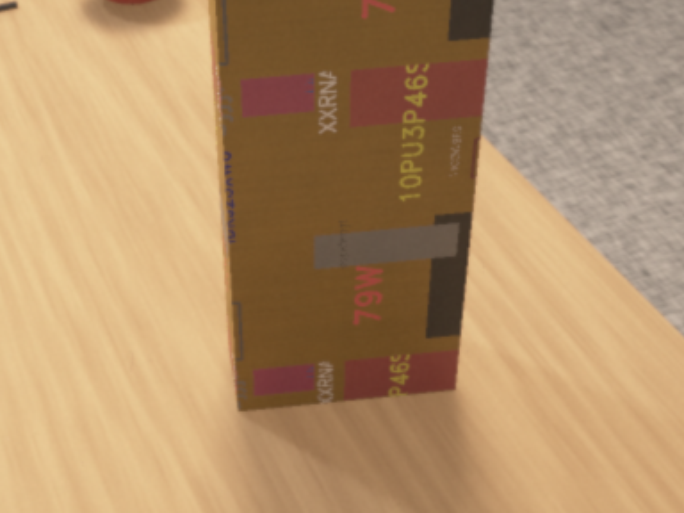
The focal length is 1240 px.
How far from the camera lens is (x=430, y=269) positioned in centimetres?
42.3

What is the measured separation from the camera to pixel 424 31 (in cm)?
36.7

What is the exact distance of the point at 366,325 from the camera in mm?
433

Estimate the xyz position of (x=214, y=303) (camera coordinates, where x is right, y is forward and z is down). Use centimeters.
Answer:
(-5.1, 49.8, 1.9)

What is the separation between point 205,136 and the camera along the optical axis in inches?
23.53

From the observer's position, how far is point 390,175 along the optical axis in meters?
0.396

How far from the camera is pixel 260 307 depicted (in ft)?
1.380

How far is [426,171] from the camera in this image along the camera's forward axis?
398mm

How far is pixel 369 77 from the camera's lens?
0.373 m

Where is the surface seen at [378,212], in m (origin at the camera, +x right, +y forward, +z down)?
(0.012, 0.405, -0.014)

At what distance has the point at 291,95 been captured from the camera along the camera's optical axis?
1.222ft

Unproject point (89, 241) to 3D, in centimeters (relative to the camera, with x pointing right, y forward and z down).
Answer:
(-10.9, 53.0, -0.7)
